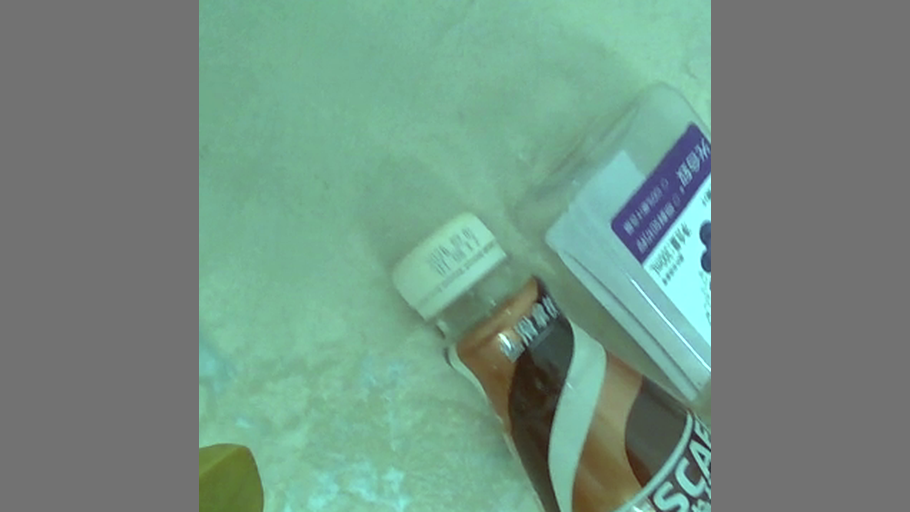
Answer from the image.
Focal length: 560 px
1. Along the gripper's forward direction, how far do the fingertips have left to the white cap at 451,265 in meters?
0.068 m from the fingertips.
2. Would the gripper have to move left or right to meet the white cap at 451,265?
Left, as far as I can tell.
